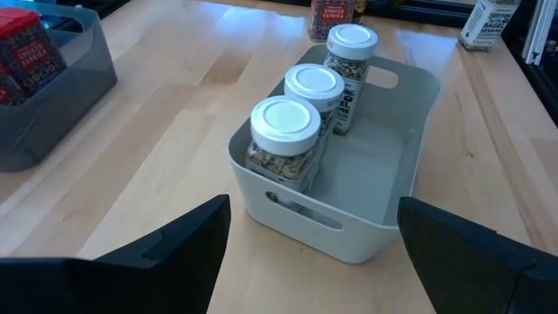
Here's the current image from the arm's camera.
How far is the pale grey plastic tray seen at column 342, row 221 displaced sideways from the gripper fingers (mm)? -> right by 29
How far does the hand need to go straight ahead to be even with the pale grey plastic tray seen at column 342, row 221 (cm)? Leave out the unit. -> 6.2
